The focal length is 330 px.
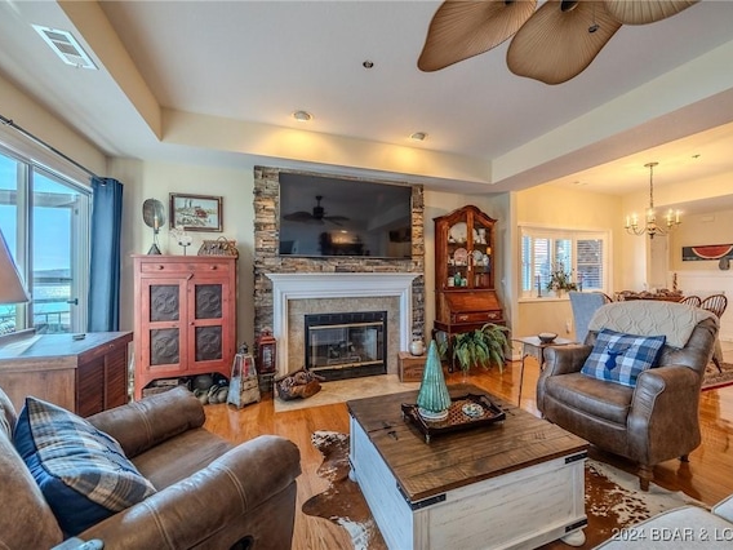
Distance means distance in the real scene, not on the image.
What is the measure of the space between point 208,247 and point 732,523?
148 inches

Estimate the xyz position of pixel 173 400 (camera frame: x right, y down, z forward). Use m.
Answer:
(-0.91, 0.60, 1.62)

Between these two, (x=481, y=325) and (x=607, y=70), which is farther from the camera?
(x=481, y=325)

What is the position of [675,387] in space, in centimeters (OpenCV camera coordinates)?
(173, 63, 174)

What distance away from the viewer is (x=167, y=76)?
245 centimetres

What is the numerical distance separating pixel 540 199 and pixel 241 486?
5.45 meters

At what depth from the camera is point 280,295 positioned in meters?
3.60

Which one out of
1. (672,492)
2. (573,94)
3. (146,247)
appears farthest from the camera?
(146,247)

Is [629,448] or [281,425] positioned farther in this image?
[281,425]

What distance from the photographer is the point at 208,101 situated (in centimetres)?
278

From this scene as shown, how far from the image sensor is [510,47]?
1.33 meters

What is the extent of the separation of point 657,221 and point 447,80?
5943 millimetres

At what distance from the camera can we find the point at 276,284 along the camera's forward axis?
3.58 meters

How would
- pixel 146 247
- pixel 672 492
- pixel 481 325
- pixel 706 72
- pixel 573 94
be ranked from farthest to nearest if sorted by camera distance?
pixel 481 325
pixel 146 247
pixel 573 94
pixel 706 72
pixel 672 492

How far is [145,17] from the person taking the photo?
1889 millimetres

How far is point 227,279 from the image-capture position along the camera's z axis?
10.6 ft

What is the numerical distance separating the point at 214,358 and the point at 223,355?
0.08 meters

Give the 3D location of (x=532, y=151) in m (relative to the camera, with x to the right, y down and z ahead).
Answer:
(1.76, -1.31, 3.39)

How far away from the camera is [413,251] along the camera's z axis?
4102mm

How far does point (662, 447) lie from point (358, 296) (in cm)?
286

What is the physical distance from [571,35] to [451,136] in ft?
6.95

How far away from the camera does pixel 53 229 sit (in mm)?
2762

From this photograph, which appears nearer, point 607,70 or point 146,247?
point 607,70
